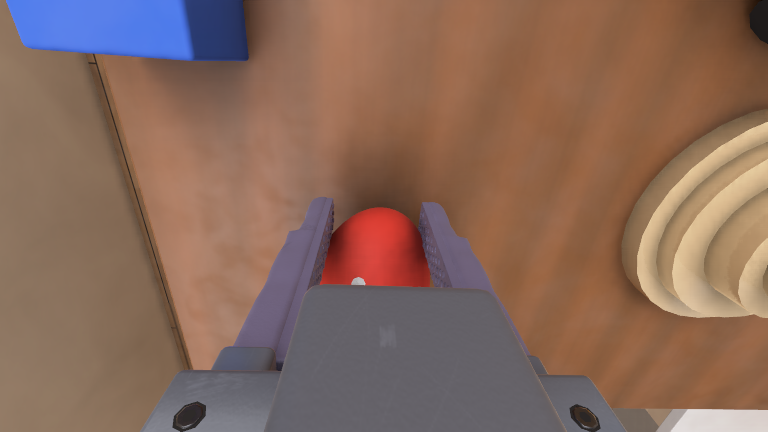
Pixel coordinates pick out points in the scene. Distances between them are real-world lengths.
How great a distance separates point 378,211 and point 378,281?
35mm

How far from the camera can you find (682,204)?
18.2cm

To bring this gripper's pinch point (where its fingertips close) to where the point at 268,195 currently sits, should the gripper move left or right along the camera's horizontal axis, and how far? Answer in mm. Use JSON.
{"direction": "left", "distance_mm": 65}

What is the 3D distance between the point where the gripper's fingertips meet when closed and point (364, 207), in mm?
26

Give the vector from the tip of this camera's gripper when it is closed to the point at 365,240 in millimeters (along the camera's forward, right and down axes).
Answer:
(-28, -5, 12)

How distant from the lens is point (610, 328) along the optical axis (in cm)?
24.6

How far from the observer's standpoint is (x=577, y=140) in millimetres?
178

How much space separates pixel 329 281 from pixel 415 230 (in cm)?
4.9

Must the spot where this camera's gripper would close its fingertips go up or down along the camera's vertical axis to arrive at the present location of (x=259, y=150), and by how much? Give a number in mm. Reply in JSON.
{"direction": "up", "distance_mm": 36}

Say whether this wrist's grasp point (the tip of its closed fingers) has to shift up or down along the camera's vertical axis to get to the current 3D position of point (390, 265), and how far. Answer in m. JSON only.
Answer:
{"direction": "down", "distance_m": 0.023}

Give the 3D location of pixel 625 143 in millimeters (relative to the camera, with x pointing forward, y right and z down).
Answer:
(180, 139, -42)

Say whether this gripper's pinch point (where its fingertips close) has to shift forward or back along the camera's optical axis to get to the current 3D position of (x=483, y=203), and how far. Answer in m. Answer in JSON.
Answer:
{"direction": "forward", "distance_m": 0.025}

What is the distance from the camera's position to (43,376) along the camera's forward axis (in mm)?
785

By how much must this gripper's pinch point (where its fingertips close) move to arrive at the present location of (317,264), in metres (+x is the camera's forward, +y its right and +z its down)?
(-0.054, -0.021, 0.019)

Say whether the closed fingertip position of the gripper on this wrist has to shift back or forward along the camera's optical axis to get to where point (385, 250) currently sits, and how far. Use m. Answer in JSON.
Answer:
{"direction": "back", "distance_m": 0.030}

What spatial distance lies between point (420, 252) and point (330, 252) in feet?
0.142

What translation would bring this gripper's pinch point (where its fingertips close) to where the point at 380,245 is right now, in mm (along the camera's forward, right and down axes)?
(-30, 2, 14)

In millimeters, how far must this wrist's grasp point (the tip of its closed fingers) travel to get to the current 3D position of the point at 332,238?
29

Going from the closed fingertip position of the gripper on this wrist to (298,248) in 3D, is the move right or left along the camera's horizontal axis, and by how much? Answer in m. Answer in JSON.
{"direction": "left", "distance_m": 0.028}

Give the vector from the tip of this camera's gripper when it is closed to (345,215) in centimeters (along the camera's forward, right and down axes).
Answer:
(2.6, -2.0, 0.1)
